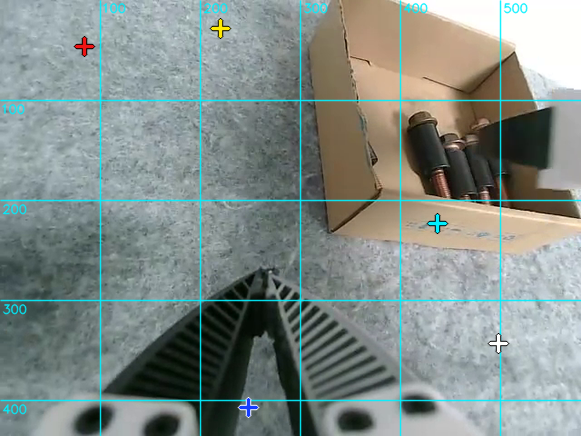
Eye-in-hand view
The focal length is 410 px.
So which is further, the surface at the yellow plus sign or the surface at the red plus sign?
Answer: the surface at the yellow plus sign
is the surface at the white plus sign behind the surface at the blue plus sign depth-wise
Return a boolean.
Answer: true
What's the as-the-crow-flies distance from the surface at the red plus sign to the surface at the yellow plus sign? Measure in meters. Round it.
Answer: 0.09 m
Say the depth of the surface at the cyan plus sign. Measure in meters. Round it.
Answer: 0.23 m
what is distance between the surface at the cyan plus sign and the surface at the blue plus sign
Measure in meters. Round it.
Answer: 0.14 m
